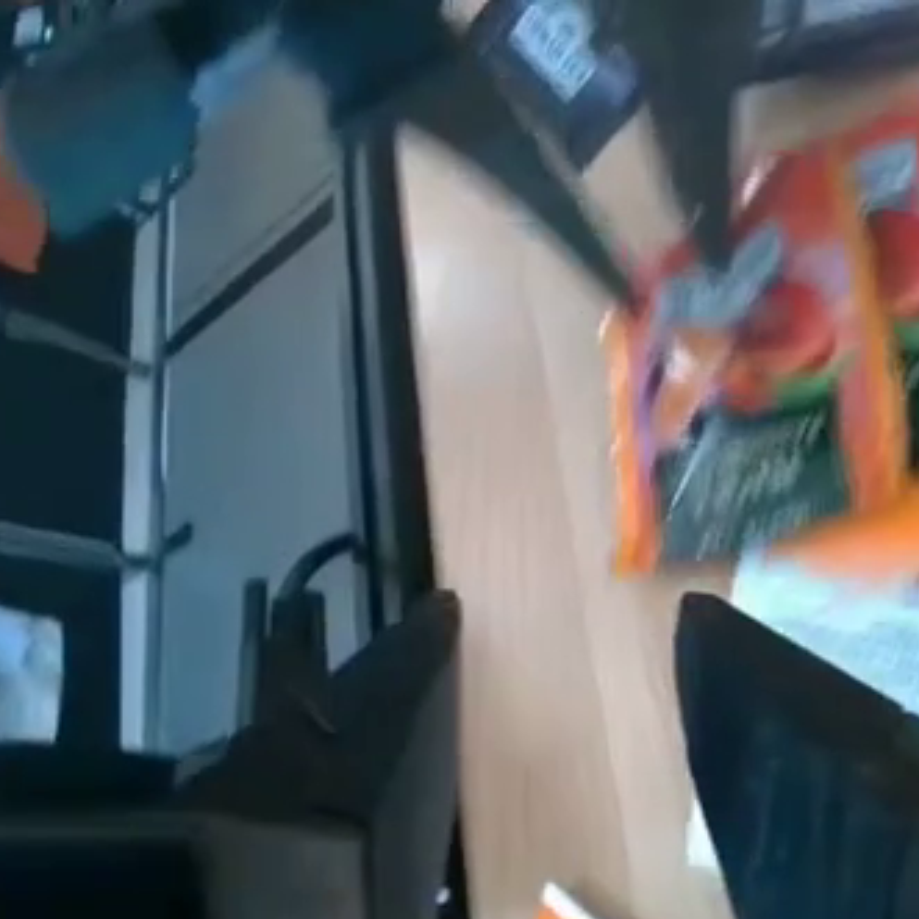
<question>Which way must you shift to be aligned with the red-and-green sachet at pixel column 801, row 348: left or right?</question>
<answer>right</answer>
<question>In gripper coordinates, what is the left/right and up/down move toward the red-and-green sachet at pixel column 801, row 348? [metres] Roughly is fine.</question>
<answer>right by 0.05 metres, up by 0.02 metres</answer>
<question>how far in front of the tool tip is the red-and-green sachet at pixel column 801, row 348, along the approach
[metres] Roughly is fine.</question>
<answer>~0.09 metres</answer>
